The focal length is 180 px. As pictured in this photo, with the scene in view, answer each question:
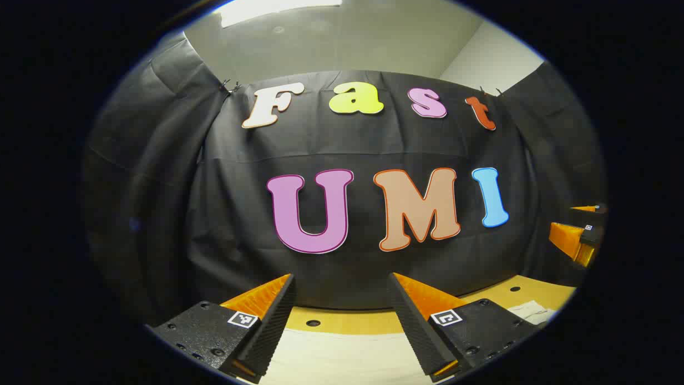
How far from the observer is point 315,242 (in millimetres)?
529

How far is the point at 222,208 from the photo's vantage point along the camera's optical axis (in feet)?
1.851

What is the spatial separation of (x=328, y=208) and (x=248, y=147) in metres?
0.421

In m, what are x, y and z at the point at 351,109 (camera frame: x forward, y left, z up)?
(0.635, -0.037, 0.378)

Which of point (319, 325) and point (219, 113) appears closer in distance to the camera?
point (319, 325)

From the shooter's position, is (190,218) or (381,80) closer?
(190,218)

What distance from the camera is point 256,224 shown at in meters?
0.556

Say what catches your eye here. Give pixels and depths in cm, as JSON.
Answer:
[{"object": "table", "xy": [370, 319], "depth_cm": 47.3}]

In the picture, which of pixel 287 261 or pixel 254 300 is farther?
pixel 287 261

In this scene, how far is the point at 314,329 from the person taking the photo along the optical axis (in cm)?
41.8

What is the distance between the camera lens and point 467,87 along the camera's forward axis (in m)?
0.693

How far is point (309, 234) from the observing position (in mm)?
534

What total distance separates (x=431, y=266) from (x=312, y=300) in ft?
1.495

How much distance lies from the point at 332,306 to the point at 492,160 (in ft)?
3.206

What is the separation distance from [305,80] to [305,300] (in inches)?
43.42

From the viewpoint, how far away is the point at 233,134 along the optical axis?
24.41 inches

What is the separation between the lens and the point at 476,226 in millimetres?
535

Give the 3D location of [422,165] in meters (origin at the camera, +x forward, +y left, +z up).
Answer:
(0.570, -0.283, 0.111)
